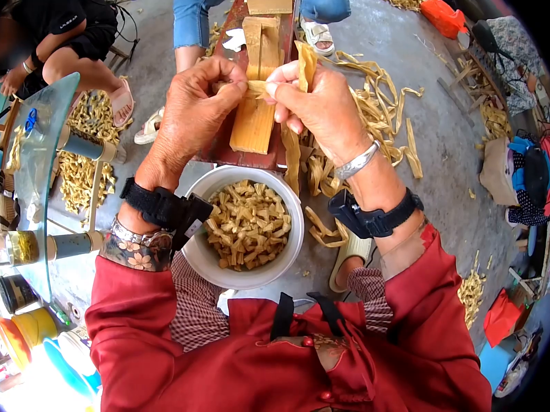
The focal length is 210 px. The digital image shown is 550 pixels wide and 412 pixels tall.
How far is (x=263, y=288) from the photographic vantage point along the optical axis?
0.670m

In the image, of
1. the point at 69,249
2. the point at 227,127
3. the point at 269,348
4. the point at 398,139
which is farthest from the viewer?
the point at 398,139

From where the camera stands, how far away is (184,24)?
419 millimetres

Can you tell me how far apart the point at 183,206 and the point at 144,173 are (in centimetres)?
6.1

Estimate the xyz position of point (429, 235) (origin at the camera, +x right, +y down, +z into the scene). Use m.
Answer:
(0.171, 0.032, 0.185)

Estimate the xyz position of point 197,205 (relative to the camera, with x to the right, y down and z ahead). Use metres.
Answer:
(-0.087, -0.001, 0.228)

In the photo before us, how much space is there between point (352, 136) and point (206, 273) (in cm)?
39.5

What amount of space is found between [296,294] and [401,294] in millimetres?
514

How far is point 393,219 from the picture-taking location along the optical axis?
192mm

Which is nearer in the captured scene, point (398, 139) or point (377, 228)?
point (377, 228)

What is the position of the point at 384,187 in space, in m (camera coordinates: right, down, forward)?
(0.105, -0.017, 0.182)

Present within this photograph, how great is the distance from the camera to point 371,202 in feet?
0.640

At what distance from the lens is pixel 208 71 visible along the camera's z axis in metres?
0.164

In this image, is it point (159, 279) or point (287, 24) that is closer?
point (159, 279)

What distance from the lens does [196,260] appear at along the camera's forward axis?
44.5cm

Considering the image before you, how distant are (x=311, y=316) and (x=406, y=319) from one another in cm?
18.8

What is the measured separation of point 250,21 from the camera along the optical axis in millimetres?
159

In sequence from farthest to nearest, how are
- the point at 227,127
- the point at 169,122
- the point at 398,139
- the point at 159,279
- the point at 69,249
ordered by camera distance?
the point at 398,139
the point at 69,249
the point at 227,127
the point at 159,279
the point at 169,122

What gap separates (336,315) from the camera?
1.133 feet

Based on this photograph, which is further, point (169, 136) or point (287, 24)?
point (287, 24)

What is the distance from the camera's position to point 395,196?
184 millimetres

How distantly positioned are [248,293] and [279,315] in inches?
13.94

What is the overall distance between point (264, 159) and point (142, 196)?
0.146 meters
